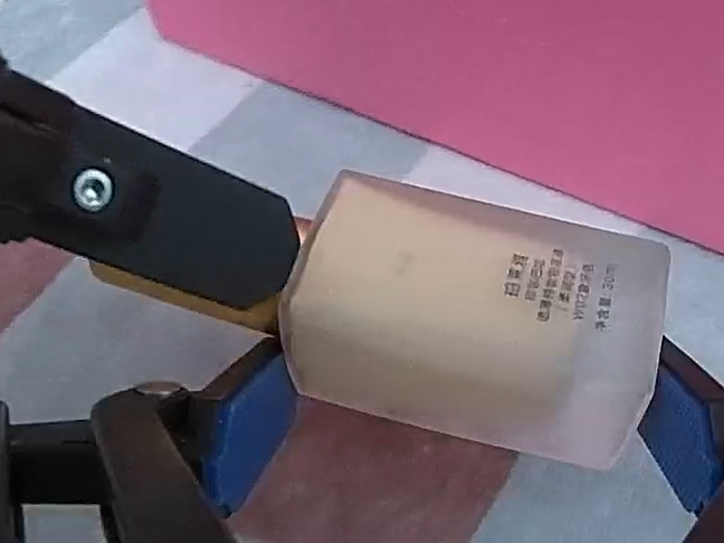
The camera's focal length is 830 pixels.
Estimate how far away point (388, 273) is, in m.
0.130
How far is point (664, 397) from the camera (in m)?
0.119
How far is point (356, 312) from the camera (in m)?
0.127
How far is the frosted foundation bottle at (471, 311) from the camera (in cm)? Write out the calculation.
True size ≈ 3.9 cm
Edges: (443, 436), (497, 204)
Size in the image = √((497 − 443)² + (436 − 204)²) = 238 px
Depth = focal length × true size ÷ size in the image = 830 × 3.9 ÷ 238 = 13.6 cm
